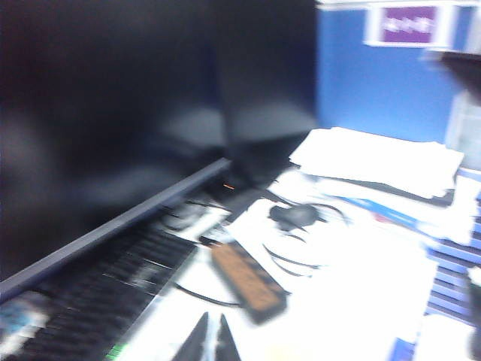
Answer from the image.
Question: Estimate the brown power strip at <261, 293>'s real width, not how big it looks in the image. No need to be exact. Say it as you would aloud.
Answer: sixty-eight millimetres

